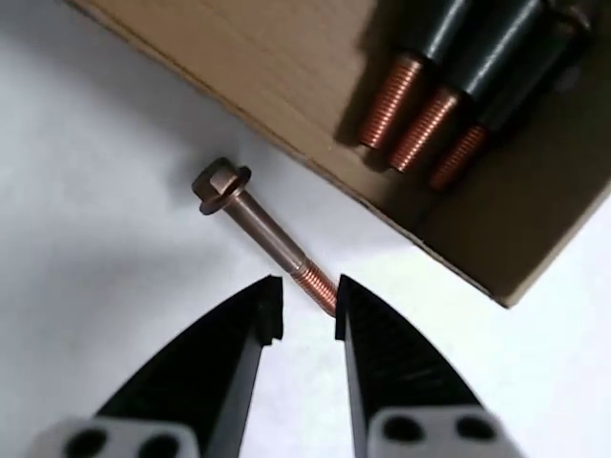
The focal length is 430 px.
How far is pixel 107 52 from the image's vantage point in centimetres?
14.0

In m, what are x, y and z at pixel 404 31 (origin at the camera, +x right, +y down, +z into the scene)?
(0.032, -0.064, 0.139)

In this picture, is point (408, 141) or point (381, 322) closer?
point (381, 322)

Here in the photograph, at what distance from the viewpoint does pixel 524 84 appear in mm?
142

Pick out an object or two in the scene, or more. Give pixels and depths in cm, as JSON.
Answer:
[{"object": "loose copper bolt", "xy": [268, 230], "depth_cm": 14.9}, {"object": "cardboard box", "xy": [238, 57], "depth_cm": 14.0}]

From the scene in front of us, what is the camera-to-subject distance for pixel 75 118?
5.63 inches

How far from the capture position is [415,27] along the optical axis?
136 millimetres

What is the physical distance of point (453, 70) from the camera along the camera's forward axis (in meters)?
0.14

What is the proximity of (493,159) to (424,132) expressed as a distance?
0.03 m

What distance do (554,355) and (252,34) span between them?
0.20m

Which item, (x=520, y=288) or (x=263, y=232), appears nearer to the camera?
(x=520, y=288)

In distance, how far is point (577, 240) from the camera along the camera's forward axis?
195 mm

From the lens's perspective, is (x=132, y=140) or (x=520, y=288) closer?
(x=520, y=288)

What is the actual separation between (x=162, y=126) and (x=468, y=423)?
12.8 cm

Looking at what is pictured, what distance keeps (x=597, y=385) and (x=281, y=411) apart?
0.16 m

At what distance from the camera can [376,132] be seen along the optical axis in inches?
5.72

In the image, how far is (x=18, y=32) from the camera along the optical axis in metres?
0.13

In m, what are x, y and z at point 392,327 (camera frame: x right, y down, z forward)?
(0.021, 0.023, 0.104)
